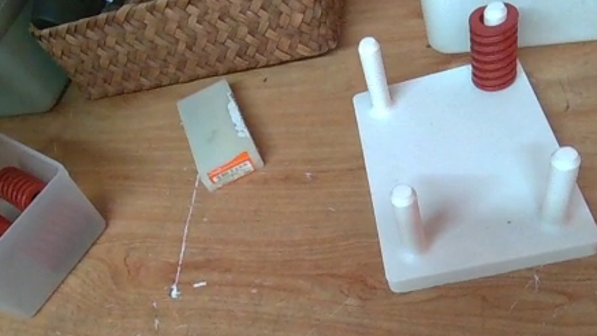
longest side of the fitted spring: 5.9cm
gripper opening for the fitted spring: 2.9cm
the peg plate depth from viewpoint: 32.7cm
